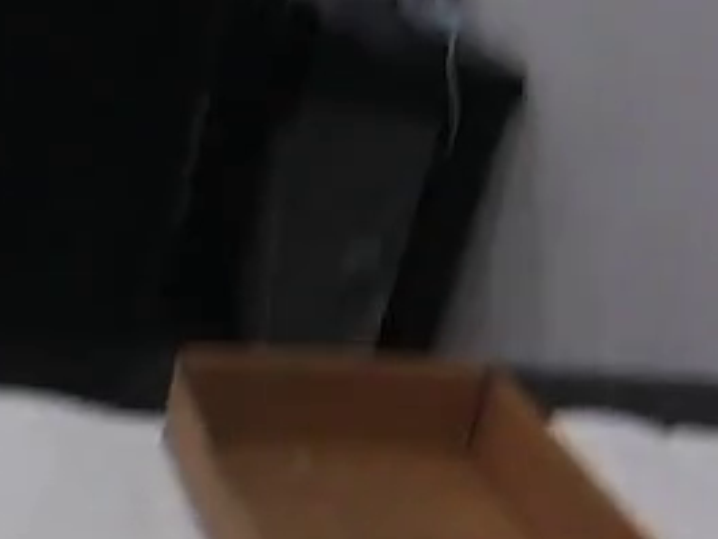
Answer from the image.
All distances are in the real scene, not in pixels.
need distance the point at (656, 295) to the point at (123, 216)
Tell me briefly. Looks like 0.52 m.
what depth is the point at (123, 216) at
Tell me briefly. Around 1.12 m.
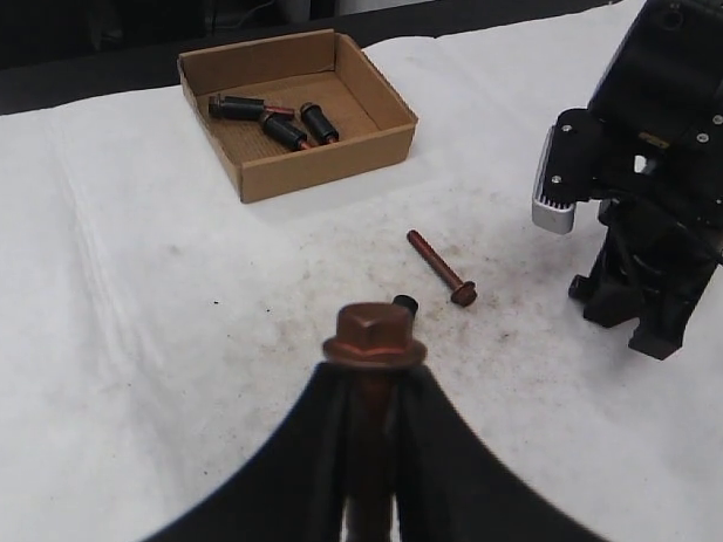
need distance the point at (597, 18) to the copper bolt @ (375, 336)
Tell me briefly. Looks like 0.76 m.
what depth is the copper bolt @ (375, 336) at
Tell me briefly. Around 0.11 m.
